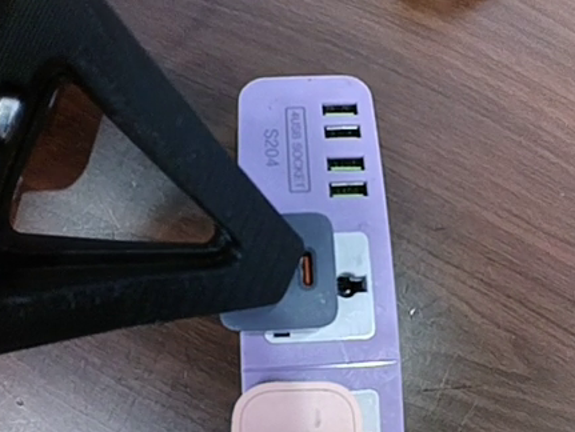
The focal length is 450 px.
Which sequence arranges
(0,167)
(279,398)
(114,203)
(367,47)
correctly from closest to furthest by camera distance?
(0,167), (279,398), (114,203), (367,47)

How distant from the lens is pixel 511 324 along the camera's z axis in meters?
0.161

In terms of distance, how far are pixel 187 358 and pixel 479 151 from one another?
14.9 cm

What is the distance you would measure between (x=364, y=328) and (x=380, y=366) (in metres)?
0.012

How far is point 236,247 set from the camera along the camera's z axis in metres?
0.085

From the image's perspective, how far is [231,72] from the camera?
0.656 ft

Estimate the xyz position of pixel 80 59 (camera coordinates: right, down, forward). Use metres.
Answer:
(-0.027, -0.021, 0.053)

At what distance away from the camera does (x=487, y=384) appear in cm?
15.4

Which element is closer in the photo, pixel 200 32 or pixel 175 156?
pixel 175 156

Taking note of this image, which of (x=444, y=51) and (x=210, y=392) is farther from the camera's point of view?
(x=444, y=51)

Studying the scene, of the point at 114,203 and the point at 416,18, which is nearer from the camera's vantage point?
the point at 114,203

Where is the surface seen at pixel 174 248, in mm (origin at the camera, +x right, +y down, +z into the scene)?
(-23, 6, 88)

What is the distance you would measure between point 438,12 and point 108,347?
22.3 cm

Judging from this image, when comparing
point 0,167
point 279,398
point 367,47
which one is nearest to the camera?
point 0,167

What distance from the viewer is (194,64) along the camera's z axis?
0.202m

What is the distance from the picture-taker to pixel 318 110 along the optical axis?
0.157 meters

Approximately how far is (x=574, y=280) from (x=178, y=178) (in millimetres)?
173

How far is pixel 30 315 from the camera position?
60 millimetres

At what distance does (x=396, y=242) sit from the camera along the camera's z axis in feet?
0.568

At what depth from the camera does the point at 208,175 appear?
7.4 centimetres

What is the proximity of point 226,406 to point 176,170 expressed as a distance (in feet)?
0.370

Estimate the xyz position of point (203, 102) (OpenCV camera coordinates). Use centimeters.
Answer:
(-3.7, -5.1, 19.5)

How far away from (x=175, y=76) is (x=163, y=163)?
14.6 cm
